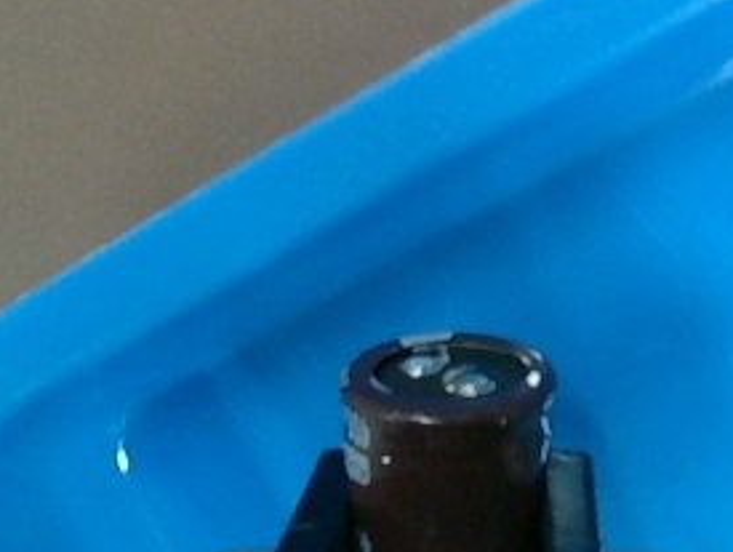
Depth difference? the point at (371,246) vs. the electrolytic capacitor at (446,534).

42 mm

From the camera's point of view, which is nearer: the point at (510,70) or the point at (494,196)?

the point at (510,70)

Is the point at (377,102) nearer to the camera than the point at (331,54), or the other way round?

the point at (377,102)

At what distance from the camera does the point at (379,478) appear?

136 mm

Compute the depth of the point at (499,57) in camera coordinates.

135 mm

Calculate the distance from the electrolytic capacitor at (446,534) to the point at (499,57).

62 mm

